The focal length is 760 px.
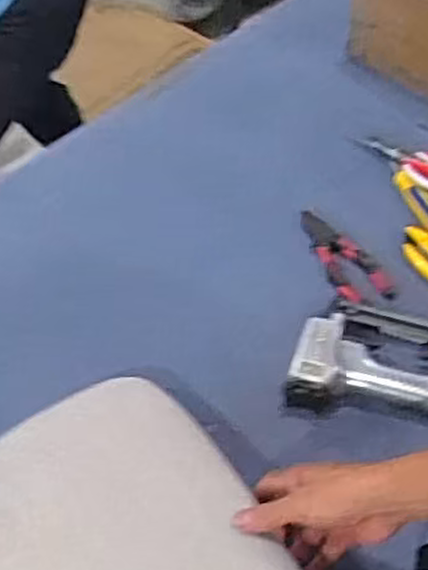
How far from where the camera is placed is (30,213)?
0.981 meters

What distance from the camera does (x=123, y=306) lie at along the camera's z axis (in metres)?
0.876

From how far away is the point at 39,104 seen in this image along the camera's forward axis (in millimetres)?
1691

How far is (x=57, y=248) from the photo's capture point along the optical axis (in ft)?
3.106

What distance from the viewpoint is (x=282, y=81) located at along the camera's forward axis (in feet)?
3.536

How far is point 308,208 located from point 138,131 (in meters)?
0.268

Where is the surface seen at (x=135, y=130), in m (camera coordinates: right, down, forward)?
(-0.105, -0.208, 1.042)

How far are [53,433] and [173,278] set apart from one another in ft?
0.786

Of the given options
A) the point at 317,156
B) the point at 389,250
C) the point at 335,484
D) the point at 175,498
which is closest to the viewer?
the point at 335,484

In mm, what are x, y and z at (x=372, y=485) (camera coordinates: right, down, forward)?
(122, 154, 579)

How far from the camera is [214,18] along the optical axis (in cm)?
245.2

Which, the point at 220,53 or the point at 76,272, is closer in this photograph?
the point at 76,272

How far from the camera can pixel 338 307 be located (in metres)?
0.813

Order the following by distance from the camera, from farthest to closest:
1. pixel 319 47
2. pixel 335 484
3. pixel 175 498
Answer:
pixel 319 47 > pixel 175 498 > pixel 335 484

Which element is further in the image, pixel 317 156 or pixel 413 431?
pixel 317 156

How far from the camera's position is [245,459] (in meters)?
0.744

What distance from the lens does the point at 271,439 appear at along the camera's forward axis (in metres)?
0.758

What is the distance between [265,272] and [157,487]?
30.1cm

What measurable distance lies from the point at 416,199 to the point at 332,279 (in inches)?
5.94

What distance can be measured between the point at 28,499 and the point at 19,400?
0.165 metres

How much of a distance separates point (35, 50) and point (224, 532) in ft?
3.968

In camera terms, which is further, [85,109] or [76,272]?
[85,109]

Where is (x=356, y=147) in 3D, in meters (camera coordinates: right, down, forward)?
(0.184, -0.177, 0.979)
